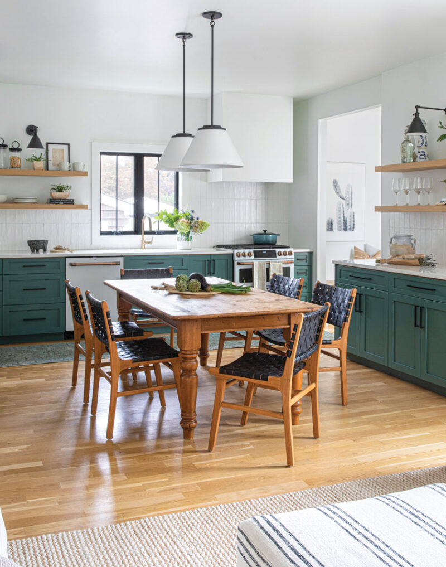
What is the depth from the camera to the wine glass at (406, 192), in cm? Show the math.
Opposite edges: (405, 178), (407, 205)
Real size across the view ≈ 24.0 cm
Size in pixels = √((407 − 405)² + (205 − 178)²) = 27 px
Focal length ≈ 600 px
Depth = focal length × real size / size in pixels = 600 × 24.0 / 27 = 533.3 cm
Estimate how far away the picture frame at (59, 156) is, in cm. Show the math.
Opposite edges: (57, 142), (57, 170)
Real size across the view ≈ 30.8 cm
Size in pixels = 170 − 142 = 28 px
Depth = focal length × real size / size in pixels = 600 × 30.8 / 28 = 660.0 cm
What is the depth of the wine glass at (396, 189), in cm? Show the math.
Opposite edges: (396, 177), (396, 205)
Real size across the view ≈ 24.3 cm
Size in pixels = 205 − 177 = 28 px
Depth = focal length × real size / size in pixels = 600 × 24.3 / 28 = 520.7 cm
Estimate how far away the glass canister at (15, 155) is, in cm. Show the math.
Opposite edges: (15, 140), (15, 169)
Real size across the view ≈ 30.6 cm
Size in pixels = 169 − 140 = 29 px
Depth = focal length × real size / size in pixels = 600 × 30.6 / 29 = 633.1 cm
